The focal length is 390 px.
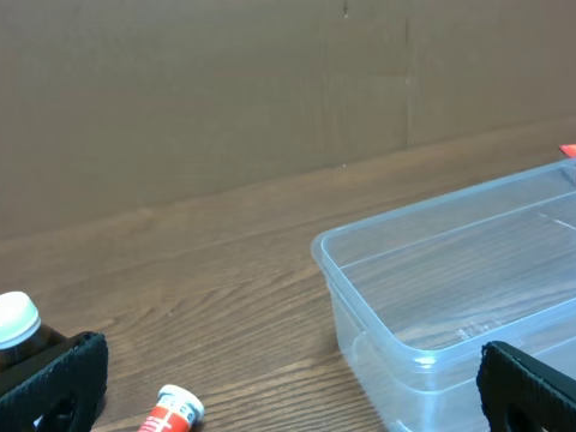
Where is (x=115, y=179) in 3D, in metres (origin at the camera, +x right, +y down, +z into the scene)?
(-0.249, -0.053, 0.565)

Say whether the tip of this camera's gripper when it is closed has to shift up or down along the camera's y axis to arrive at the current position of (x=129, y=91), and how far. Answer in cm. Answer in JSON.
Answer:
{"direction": "up", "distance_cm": 19.9}

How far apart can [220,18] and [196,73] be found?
0.077m

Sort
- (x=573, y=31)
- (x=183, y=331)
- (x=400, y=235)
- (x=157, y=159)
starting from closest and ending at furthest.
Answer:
(x=400, y=235), (x=183, y=331), (x=157, y=159), (x=573, y=31)

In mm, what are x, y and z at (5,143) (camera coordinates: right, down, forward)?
(-369, -95, 509)

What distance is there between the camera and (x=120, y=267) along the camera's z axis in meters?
0.465

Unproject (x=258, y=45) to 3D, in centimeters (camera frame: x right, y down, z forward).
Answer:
(-4.0, -23.5, 53.6)

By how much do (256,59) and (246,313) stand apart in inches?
14.07

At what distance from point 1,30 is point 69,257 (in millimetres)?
279

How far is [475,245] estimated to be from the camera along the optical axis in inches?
13.32

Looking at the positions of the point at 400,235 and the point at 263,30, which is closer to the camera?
the point at 400,235

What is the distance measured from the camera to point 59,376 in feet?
0.253

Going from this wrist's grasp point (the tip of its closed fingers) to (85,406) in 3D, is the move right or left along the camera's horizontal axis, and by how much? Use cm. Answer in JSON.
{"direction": "left", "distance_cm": 4.5}

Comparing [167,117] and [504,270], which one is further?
[167,117]

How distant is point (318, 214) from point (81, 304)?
294 millimetres

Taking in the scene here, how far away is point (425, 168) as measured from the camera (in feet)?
1.945

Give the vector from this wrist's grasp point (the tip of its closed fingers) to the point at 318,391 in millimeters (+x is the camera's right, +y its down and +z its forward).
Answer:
(22, 94, 186)

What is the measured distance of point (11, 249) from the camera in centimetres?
54.3

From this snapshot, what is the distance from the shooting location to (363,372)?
27.4 centimetres

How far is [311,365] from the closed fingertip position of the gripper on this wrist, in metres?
0.224

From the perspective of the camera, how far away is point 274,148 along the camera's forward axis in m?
0.606

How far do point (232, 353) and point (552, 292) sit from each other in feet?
0.923

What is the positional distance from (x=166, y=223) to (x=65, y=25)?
0.889 feet

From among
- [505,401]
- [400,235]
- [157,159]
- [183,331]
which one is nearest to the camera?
[505,401]

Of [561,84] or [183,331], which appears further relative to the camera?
[561,84]

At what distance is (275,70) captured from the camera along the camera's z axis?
0.556 meters

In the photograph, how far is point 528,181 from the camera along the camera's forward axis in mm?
327
